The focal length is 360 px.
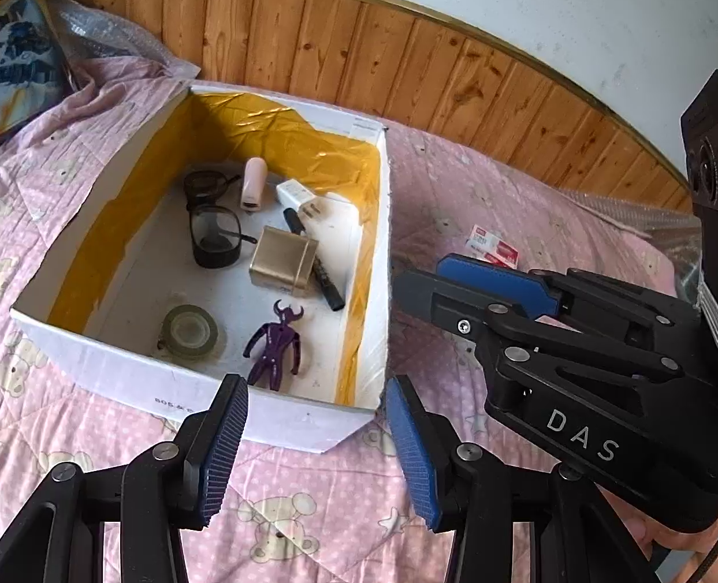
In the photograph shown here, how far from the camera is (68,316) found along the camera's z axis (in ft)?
0.654

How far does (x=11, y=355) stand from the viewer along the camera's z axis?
0.206m

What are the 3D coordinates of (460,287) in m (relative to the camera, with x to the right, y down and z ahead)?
(0.037, -0.002, 0.125)

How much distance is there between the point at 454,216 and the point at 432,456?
0.455 m

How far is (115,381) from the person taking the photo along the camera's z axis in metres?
0.184

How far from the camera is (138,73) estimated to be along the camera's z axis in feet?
1.569

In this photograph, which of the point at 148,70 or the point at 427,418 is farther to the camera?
the point at 148,70

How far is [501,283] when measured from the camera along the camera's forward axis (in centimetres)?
14.4

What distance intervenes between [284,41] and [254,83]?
0.109 m

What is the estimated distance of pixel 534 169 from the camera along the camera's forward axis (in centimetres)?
65.6

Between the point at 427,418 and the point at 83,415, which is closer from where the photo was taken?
the point at 427,418

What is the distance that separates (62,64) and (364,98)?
1.844 ft

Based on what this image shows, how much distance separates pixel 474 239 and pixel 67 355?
417mm

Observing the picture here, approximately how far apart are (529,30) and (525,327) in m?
0.622

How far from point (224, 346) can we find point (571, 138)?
0.717m

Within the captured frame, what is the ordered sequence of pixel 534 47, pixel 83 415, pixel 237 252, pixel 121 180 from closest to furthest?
1. pixel 83 415
2. pixel 121 180
3. pixel 237 252
4. pixel 534 47

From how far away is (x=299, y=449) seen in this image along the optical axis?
0.258 m

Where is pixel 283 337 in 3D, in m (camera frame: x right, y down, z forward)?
(-0.063, 0.039, 0.296)

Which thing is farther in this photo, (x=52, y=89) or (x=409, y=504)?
(x=52, y=89)

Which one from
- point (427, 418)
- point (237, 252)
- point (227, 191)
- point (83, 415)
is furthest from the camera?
point (227, 191)

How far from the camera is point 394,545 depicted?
0.232 metres

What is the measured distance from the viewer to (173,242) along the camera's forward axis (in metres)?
0.330

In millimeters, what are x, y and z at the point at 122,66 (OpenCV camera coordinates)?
(-420, -425, 453)
